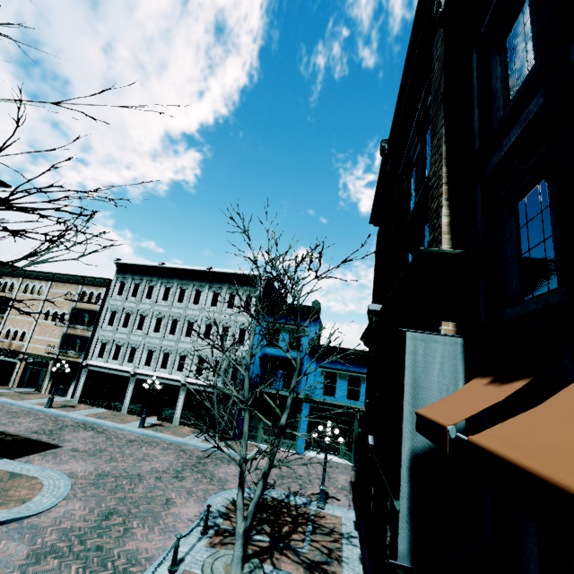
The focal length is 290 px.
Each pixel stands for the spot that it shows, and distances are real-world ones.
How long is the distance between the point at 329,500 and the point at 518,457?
16168 mm

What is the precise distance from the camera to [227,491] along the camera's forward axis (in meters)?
13.5

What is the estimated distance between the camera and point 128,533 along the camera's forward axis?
379 inches

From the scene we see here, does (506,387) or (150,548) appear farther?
(150,548)

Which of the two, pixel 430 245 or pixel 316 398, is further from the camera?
pixel 316 398

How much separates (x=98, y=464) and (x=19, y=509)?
479cm

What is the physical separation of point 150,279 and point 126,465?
17.2m

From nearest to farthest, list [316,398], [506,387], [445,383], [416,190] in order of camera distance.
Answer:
1. [506,387]
2. [445,383]
3. [416,190]
4. [316,398]

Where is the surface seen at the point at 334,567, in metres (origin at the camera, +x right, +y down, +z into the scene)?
(1.56, 9.12, 9.34)

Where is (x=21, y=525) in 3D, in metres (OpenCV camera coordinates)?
(-8.53, 7.64, 9.20)

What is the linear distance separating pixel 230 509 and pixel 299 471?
22.6 ft

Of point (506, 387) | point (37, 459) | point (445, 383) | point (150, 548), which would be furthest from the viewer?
point (37, 459)

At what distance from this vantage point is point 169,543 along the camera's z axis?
9.44 m

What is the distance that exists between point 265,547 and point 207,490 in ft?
15.9

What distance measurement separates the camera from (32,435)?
16922 millimetres

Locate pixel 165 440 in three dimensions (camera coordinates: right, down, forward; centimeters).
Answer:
(-833, 1054, 1967)

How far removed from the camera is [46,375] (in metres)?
28.1

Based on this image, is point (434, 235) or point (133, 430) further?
point (133, 430)

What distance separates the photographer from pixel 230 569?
27.8 ft

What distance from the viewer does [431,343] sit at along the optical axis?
164 inches

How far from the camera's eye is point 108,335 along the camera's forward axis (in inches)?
1061

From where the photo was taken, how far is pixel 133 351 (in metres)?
26.3

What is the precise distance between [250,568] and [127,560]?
11.8 feet
